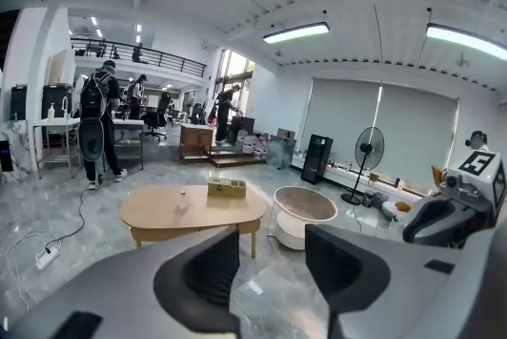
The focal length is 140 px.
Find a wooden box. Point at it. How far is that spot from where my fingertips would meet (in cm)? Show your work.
Where the fingertips would meet: at (285, 219), depth ~ 11.0 cm
Wooden box: at (227, 186), depth ~ 114.4 cm
Ahead = object depth - fingertip depth = 114.4 - 11.0 = 103.4 cm
Right of the fingertips ~ -40.6 cm
Down from the fingertips ~ 22.6 cm
Straight-line distance = sqrt(ahead**2 + right**2 + down**2) = sqrt(103.4**2 + (-40.6)**2 + 22.6**2) = 113.4 cm
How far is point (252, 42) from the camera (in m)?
3.129
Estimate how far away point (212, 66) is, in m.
7.671
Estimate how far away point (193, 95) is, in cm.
860.9
